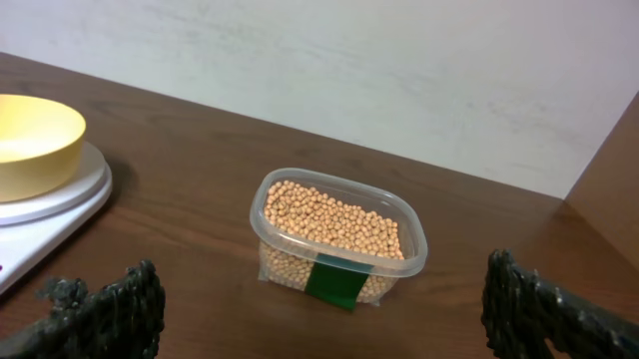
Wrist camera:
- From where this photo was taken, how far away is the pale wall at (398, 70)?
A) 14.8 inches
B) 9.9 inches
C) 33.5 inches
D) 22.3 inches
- D
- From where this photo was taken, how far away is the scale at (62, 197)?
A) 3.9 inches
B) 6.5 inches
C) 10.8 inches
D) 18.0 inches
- C
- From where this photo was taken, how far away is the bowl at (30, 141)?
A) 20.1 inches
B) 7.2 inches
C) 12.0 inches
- C
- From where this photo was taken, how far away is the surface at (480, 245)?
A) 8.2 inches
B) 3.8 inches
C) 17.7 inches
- C
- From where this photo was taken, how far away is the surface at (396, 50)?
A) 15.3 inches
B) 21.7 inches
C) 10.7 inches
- B
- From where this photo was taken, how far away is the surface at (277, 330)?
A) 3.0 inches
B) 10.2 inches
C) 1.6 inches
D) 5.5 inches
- B
